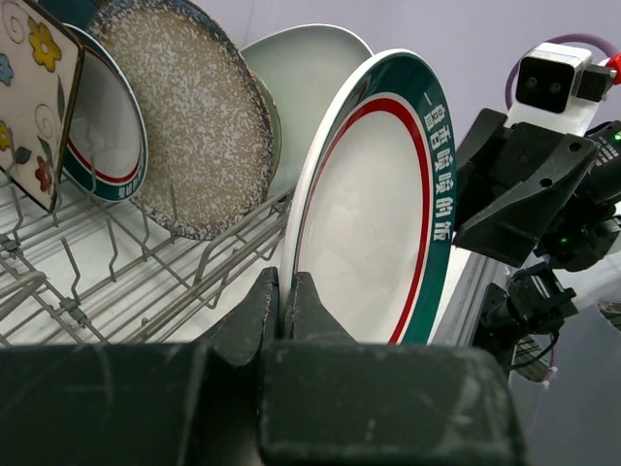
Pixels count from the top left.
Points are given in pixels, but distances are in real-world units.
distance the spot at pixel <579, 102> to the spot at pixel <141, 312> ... 470 millimeters
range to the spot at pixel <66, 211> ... 489 millimeters
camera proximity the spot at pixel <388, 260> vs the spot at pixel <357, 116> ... the spot at pixel <357, 116>
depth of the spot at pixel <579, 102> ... 278 millimeters
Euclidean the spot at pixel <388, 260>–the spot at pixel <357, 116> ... 102 millimeters
